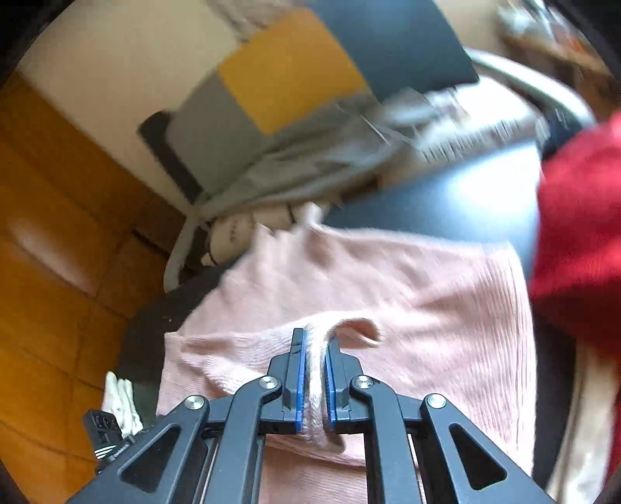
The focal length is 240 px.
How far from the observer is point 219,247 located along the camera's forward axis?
72.8 cm

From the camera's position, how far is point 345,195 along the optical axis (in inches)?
23.72

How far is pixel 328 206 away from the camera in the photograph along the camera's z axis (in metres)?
0.620

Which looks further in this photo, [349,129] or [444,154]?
[349,129]

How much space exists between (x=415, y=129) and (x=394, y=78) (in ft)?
0.876

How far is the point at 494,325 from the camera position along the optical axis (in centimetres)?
13.9

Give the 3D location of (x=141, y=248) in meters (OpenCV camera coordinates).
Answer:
(-0.863, -0.102, 1.023)

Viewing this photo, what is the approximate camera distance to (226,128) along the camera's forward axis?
726mm

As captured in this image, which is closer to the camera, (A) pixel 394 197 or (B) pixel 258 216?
(A) pixel 394 197

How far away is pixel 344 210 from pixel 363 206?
31mm

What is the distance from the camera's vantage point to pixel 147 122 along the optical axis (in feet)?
2.539

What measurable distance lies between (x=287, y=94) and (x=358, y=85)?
232 millimetres

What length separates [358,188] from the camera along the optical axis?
22.81 inches

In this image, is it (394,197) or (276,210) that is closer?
(394,197)

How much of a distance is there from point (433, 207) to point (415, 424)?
271mm

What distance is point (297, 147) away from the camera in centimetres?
69.4

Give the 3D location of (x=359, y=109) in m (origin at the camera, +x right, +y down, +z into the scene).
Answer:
(0.164, -0.494, 0.613)

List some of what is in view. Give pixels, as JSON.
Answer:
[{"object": "red garment", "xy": [578, 233]}, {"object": "ribbed sleeve cuff", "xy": [315, 388]}]
